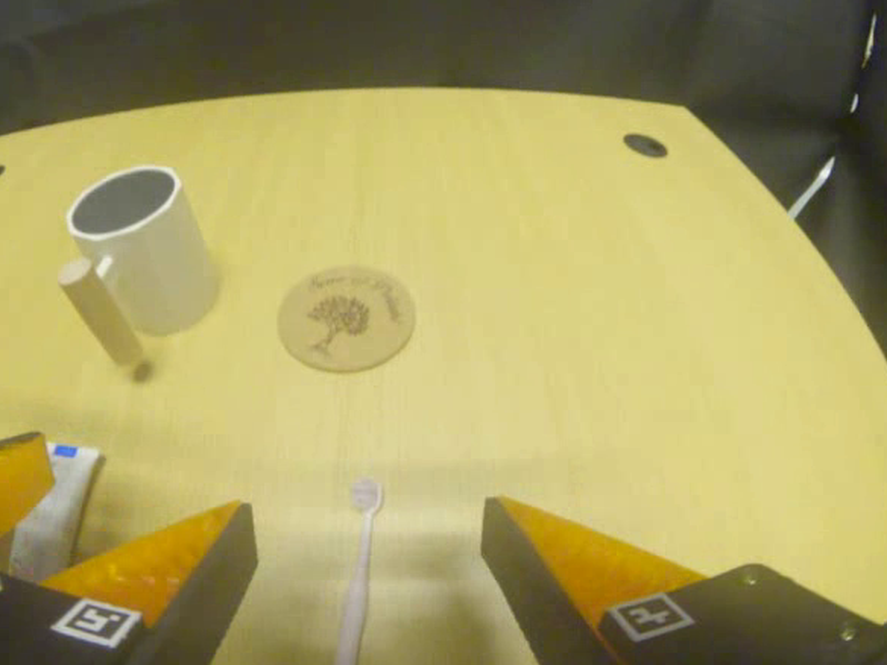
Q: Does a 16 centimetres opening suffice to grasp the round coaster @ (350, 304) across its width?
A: Yes.
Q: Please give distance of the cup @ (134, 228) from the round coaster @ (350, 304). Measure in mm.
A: 158 millimetres.
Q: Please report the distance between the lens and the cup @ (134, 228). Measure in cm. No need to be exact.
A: 26 centimetres.
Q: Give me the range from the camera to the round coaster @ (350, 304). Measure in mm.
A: 343 millimetres.
